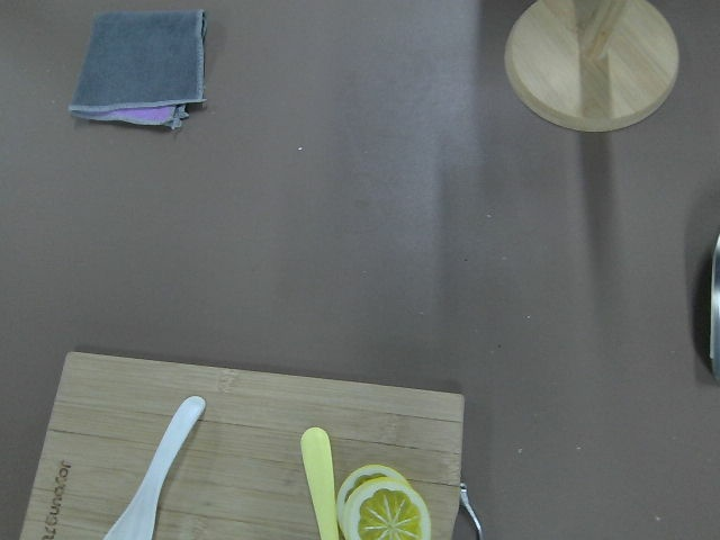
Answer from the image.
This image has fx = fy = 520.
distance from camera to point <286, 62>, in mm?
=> Roughly 512 mm from the viewpoint.
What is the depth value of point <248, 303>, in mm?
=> Around 448 mm.
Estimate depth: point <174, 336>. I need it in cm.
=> Around 44.7 cm.
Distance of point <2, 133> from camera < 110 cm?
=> Yes.
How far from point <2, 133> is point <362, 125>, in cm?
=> roughly 36.7 cm
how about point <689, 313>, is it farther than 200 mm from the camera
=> Yes.
